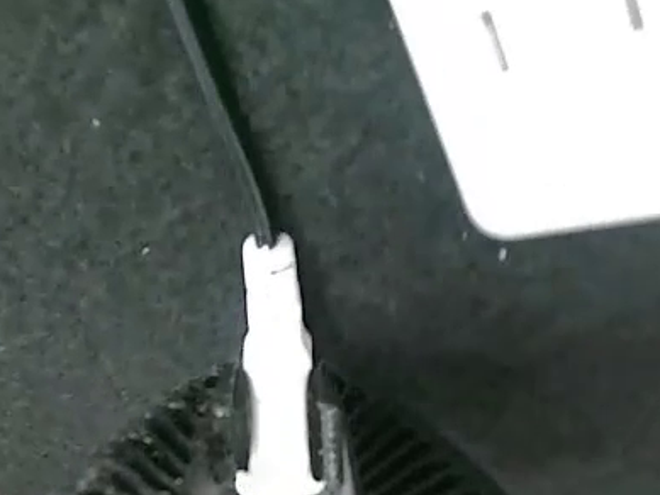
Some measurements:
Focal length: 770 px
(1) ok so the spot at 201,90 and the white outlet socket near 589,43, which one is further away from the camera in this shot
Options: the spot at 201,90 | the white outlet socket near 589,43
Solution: the spot at 201,90
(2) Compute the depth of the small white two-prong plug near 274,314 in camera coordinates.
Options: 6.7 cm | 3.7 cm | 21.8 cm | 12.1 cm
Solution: 12.1 cm
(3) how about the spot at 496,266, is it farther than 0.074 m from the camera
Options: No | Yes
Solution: Yes
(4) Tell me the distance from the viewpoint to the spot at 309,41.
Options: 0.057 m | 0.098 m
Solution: 0.098 m
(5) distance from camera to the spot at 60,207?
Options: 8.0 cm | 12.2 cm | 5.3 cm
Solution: 12.2 cm
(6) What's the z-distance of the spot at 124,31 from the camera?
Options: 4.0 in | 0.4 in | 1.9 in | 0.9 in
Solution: 4.0 in
